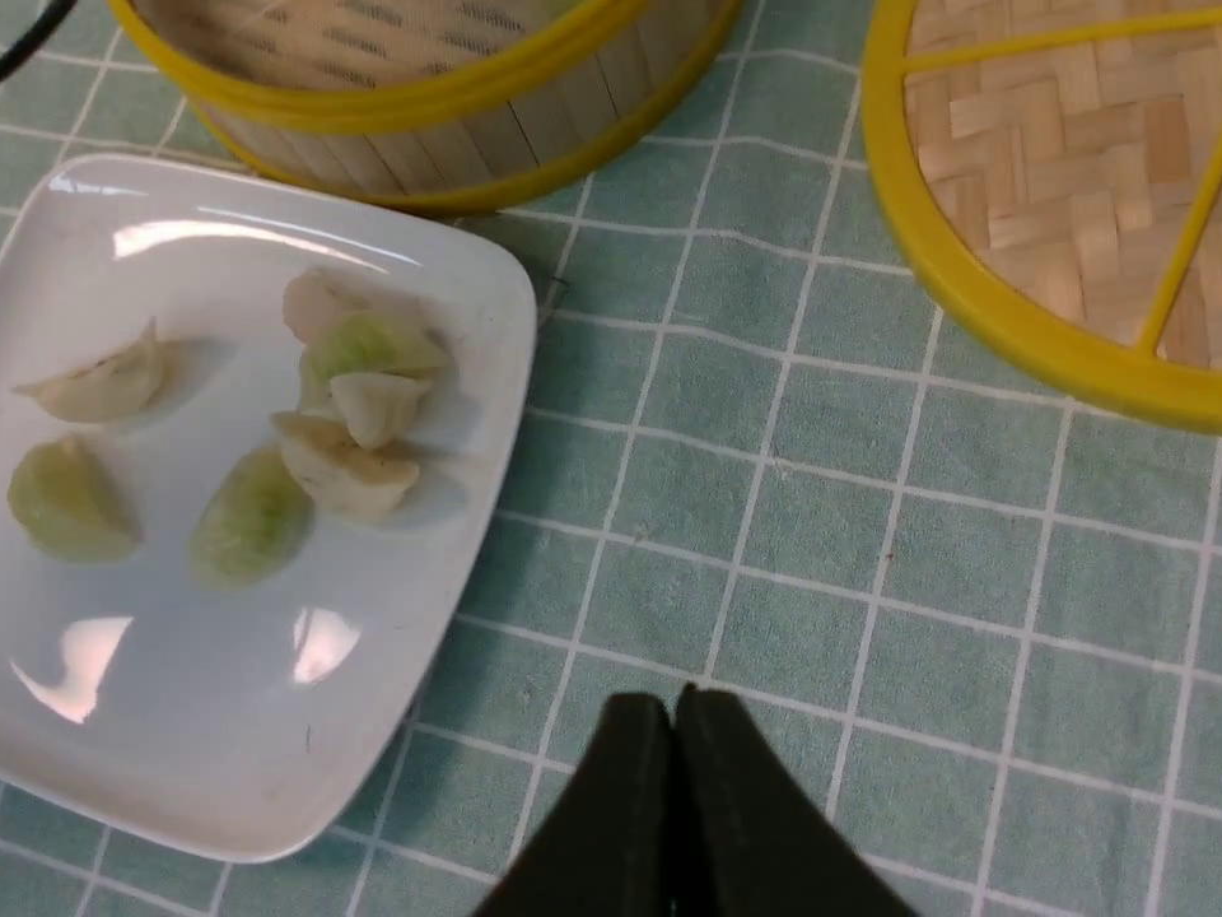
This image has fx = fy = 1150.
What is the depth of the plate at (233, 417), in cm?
41.0
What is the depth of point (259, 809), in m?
0.39
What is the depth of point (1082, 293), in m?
0.37
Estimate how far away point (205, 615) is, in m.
0.42
